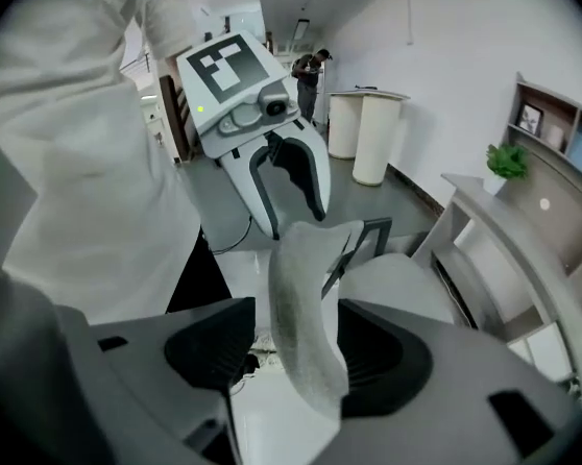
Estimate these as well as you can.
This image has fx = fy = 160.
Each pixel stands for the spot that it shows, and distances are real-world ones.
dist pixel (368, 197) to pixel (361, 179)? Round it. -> Roughly 23 cm.
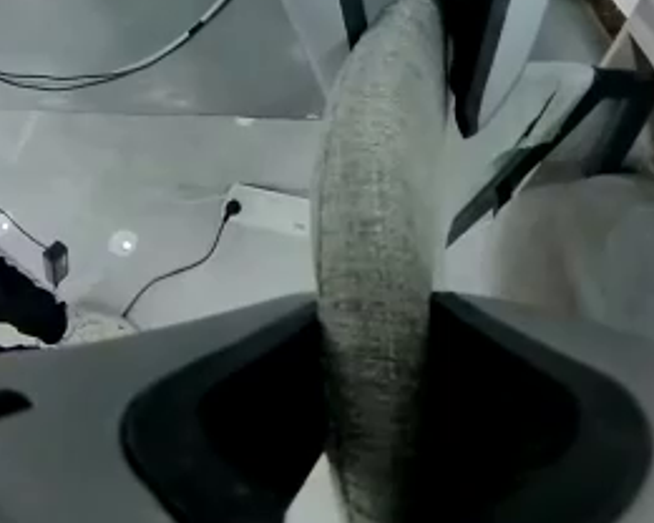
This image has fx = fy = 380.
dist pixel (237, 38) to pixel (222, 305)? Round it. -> Roughly 81 cm.
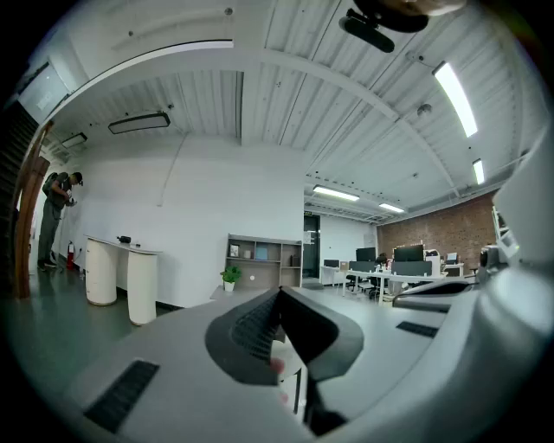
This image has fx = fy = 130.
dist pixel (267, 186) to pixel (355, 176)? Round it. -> Roughly 215 cm.
